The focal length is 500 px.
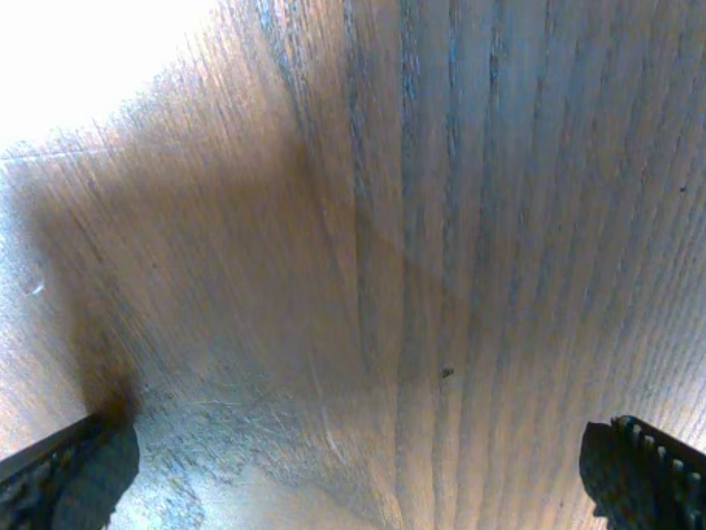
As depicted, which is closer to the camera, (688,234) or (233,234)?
(233,234)

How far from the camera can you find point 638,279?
0.356 ft

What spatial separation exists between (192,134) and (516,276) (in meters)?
0.065

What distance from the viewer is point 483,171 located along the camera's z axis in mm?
83

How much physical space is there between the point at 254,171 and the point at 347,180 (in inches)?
0.56

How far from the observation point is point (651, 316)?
117 mm

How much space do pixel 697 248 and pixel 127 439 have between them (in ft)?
0.411

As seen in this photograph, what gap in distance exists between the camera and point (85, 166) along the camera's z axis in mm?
68

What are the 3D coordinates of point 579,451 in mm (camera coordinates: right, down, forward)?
(67, 56, 148)

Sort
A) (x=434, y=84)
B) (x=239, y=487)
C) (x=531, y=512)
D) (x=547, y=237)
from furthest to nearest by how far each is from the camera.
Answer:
(x=531, y=512) → (x=239, y=487) → (x=547, y=237) → (x=434, y=84)

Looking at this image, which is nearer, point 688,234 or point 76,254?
point 76,254

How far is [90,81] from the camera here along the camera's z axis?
0.204ft

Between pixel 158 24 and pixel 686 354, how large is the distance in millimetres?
142

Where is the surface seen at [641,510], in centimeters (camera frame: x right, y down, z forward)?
(4.9, 4.1, 8.3)

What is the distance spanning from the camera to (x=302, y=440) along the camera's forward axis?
11.3cm

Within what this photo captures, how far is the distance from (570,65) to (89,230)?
0.076m

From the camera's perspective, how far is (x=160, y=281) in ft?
0.264

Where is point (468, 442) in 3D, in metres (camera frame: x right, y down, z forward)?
(0.030, 0.046, 0.129)

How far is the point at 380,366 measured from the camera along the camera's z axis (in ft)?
0.343

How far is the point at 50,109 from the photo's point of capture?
0.206ft

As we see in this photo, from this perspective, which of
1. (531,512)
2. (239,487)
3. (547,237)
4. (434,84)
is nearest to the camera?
(434,84)

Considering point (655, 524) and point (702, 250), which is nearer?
point (655, 524)
